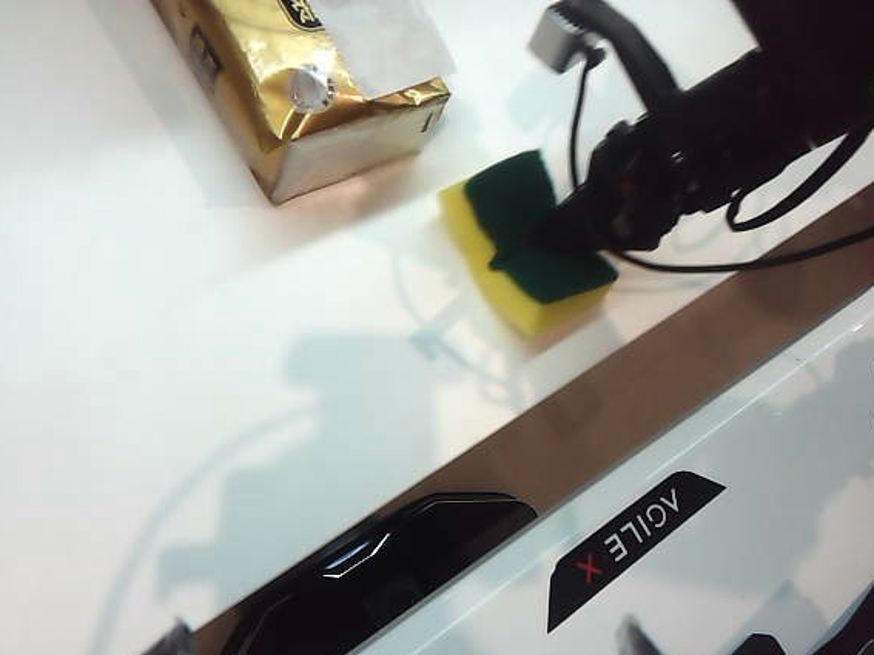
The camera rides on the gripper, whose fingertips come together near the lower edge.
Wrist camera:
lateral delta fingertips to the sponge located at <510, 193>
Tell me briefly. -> Close to 2.7 centimetres right.
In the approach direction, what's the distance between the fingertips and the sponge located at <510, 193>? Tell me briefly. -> 34.5 centimetres ahead.
